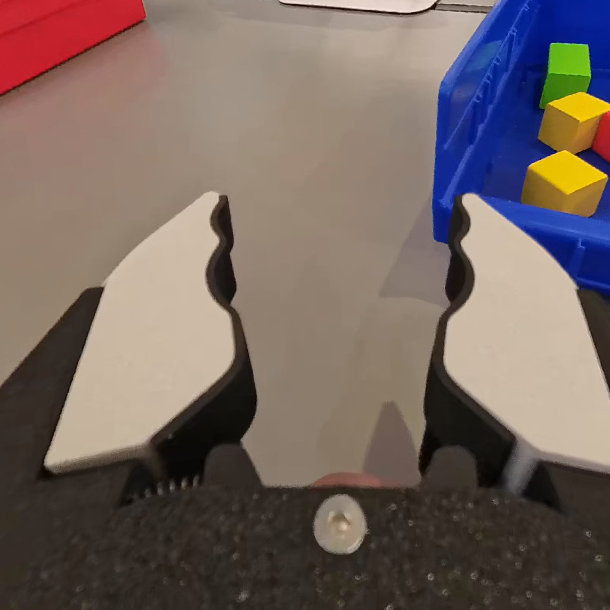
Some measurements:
distance camera to pixel x=284, y=422 (centimetres): 19.8
the grey table at pixel x=249, y=104 depth (from camera) (centimetres): 37.6
deeper of pixel x=255, y=116 and pixel x=569, y=253: pixel x=255, y=116
camera-to-pixel x=591, y=338 distance (centimetres): 7.6
distance from camera to pixel x=276, y=424 (centimetres): 19.8
pixel x=583, y=61 camera range (centimetres): 28.1
